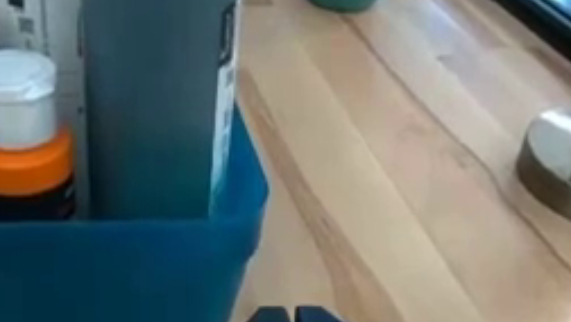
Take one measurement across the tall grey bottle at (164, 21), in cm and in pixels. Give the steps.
Real size ≈ 4.7 cm
Opposite edges: (82, 21), (239, 21)
Size in the image = 239 − 82 = 157 px
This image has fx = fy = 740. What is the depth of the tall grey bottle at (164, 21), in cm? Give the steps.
Depth = focal length × real size / size in the image = 740 × 4.7 / 157 = 22.2 cm
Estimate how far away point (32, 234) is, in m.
0.214
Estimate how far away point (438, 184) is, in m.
0.372
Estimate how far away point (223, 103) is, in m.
0.241
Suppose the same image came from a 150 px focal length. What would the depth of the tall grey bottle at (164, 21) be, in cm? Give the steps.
Depth = focal length × real size / size in the image = 150 × 4.7 / 157 = 4.5 cm
